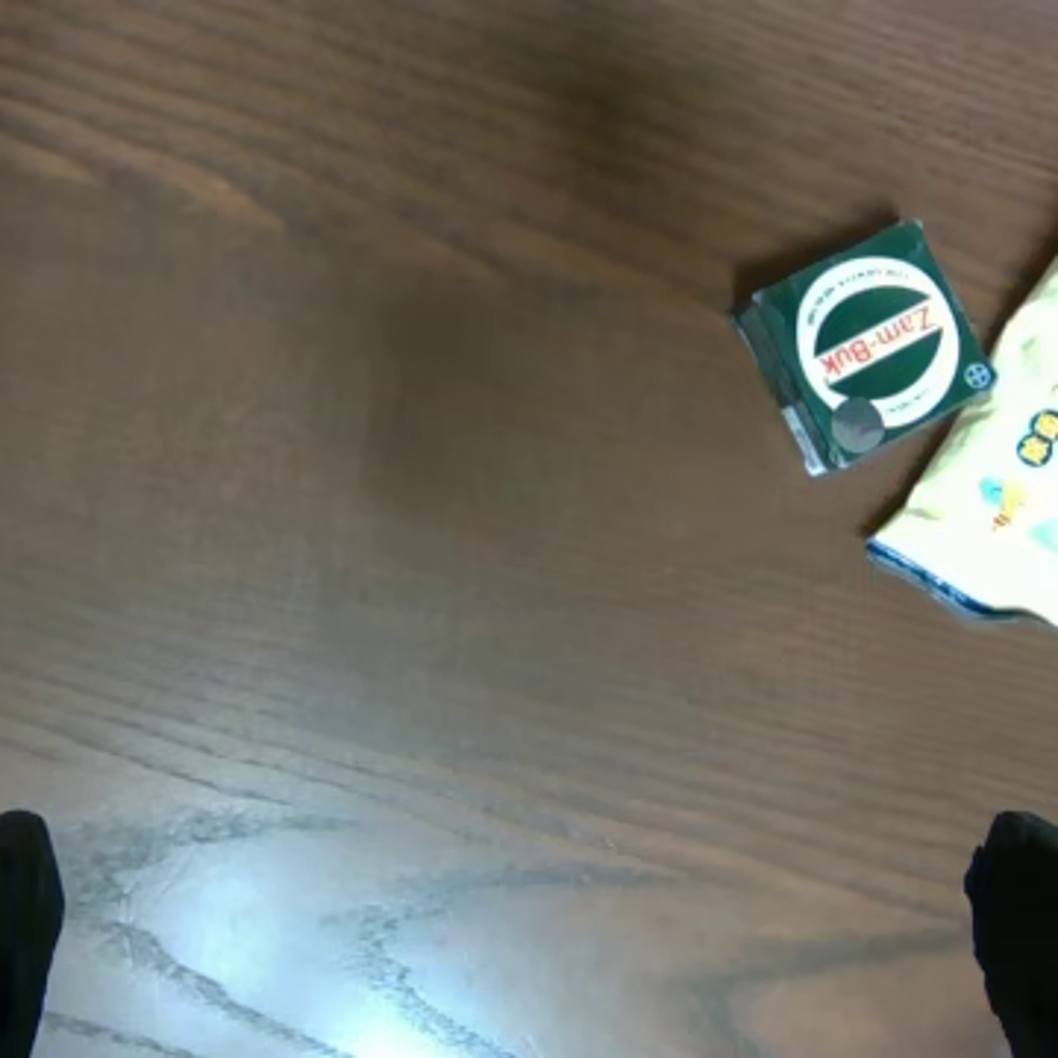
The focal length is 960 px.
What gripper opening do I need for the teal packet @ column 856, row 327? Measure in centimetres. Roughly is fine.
about 7 cm
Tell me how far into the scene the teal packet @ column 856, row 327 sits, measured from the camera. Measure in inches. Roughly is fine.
about 12 in
